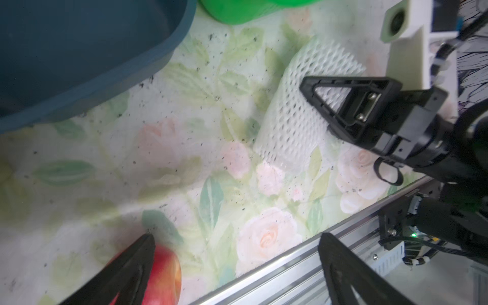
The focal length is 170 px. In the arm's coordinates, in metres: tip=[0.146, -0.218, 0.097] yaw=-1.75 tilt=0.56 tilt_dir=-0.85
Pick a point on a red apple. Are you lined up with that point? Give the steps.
Red apple: at (163, 289)
Spot straight below the gripper: (207, 195)
Offset right in the picture ≈ -0.042 m
Offset up in the picture ≈ -0.050 m
Picture right, in the arm's axes = (cos(yaw), sin(yaw)) = (cos(-1.75), sin(-1.75)) = (-0.178, -0.984)
Picture up, in the arm's axes = (-sin(yaw), cos(yaw)) = (0.984, -0.178)
Move = offset right · picture right + offset up · picture up = -0.042 · (-0.178, -0.984) + (-0.050) · (0.984, -0.178) = (-0.042, 0.050) m
New position = tip + move = (0.146, -0.218) + (-0.042, 0.050) = (0.104, -0.168) m
Distance to move = √((-0.042)² + 0.050²) = 0.065 m
Lined up (within 0.02 m)? 0.065 ≥ 0.02, so no
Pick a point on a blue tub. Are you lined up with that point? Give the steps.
Blue tub: at (80, 49)
Spot straight below the gripper: (207, 195)
Offset right in the picture ≈ -0.099 m
Offset up in the picture ≈ 0.122 m
Picture right, in the arm's axes = (cos(yaw), sin(yaw)) = (cos(-1.75), sin(-1.75)) = (-0.178, -0.984)
Picture up, in the arm's axes = (-sin(yaw), cos(yaw)) = (0.984, -0.178)
Move = offset right · picture right + offset up · picture up = -0.099 · (-0.178, -0.984) + 0.122 · (0.984, -0.178) = (0.138, 0.076) m
New position = tip + move = (0.146, -0.218) + (0.138, 0.076) = (0.284, -0.142) m
Distance to move = √(0.138² + 0.076²) = 0.158 m
Lined up (within 0.02 m)? 0.158 ≥ 0.02, so no
